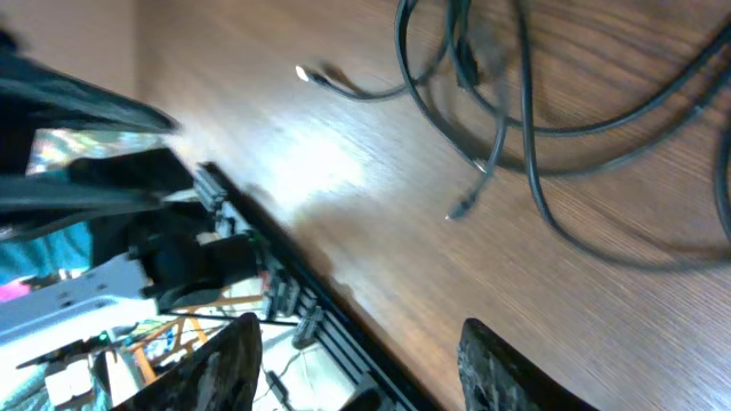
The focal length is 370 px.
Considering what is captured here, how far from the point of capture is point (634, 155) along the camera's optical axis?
0.22 m

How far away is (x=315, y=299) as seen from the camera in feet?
1.47

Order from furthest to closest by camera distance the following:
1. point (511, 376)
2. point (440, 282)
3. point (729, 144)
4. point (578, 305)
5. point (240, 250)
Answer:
point (240, 250) > point (440, 282) > point (578, 305) > point (729, 144) > point (511, 376)

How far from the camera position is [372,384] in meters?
0.40

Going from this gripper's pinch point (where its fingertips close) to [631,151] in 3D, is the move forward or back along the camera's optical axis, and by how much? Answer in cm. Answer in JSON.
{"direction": "forward", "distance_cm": 12.8}

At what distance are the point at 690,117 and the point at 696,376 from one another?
0.506 feet

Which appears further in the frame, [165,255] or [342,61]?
[165,255]

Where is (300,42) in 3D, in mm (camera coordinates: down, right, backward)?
(-179, -68, -411)

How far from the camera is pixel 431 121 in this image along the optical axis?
315 millimetres

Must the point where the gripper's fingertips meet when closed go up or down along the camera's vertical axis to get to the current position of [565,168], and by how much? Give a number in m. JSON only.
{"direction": "up", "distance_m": 0.059}

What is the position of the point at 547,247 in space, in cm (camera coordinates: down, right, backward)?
(3.1, 13.4, -26.7)

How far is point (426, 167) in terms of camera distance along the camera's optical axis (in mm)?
327

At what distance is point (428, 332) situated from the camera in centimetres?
36.1

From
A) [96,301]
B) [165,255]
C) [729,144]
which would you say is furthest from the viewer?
[165,255]

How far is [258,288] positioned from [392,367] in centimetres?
21.3

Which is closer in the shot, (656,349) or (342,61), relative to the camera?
(656,349)

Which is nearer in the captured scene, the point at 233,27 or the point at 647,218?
the point at 647,218

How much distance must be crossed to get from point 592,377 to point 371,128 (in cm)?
27.1

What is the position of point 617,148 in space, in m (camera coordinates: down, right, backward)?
(-0.034, 0.158, -0.227)

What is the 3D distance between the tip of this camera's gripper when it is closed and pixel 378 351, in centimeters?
34.3

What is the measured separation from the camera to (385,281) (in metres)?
0.39

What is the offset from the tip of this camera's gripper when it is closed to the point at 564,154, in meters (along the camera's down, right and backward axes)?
(-0.068, 0.137, -0.154)

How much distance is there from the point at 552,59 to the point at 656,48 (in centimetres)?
5.5

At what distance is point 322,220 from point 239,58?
25.7 centimetres

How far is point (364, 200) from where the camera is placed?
0.39 meters

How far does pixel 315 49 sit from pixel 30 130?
29.2 cm

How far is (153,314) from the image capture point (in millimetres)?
392
